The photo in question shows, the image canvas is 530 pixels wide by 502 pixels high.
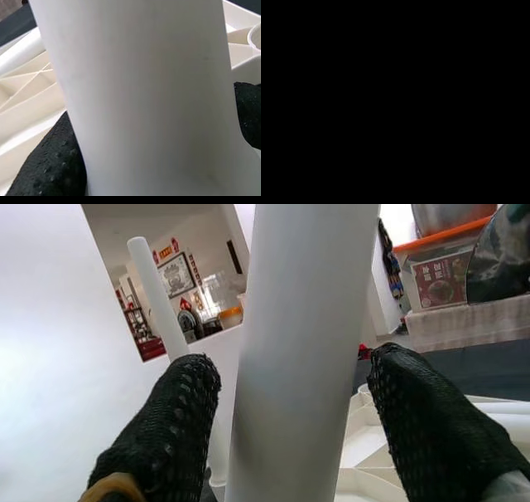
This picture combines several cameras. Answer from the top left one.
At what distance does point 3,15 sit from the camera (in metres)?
0.995

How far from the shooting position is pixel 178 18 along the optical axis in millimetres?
57

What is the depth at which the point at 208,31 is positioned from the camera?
0.059 metres

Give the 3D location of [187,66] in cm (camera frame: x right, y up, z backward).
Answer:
(1.3, 0.7, -5.7)

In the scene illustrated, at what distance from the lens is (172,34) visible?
2.26 inches

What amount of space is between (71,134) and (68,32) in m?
0.027

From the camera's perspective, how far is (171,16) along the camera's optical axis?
0.187 ft

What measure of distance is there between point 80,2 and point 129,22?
1.2 centimetres

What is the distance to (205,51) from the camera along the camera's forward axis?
58 millimetres

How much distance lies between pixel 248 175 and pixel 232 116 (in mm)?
14

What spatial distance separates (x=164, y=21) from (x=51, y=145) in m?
0.042

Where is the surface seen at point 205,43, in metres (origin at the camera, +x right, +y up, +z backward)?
(0.018, 0.013, -0.059)

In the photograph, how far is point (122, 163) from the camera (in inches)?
2.27

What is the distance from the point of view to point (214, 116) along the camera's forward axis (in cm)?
5.6

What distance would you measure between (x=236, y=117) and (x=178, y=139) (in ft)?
0.059

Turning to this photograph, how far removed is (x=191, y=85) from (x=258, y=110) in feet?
0.084

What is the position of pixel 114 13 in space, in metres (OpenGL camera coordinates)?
(-0.004, 0.020, -0.057)

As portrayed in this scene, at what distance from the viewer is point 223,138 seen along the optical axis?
0.187 ft
